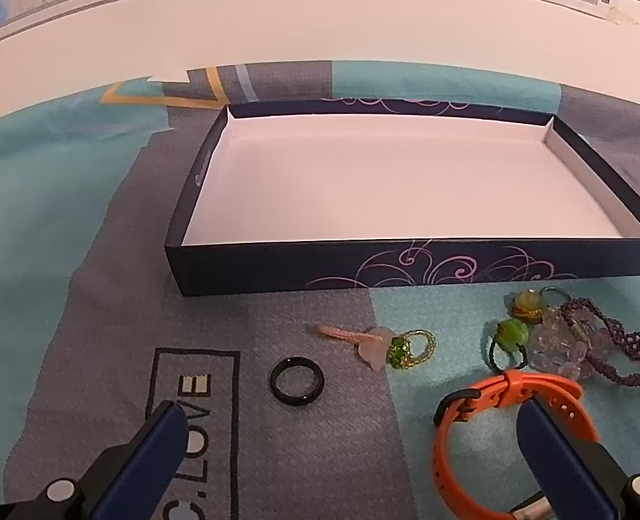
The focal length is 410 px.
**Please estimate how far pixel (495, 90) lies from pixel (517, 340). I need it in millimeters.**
About 315 mm apart.

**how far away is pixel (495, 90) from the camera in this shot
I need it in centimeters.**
I'd say 37.6 cm.

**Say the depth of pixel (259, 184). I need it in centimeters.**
It's roughly 27.3 cm from the lens.

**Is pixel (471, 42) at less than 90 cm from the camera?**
yes

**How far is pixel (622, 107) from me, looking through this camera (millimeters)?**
I'd say 377 mm.

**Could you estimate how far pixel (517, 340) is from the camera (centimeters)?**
16.6 cm, roughly.

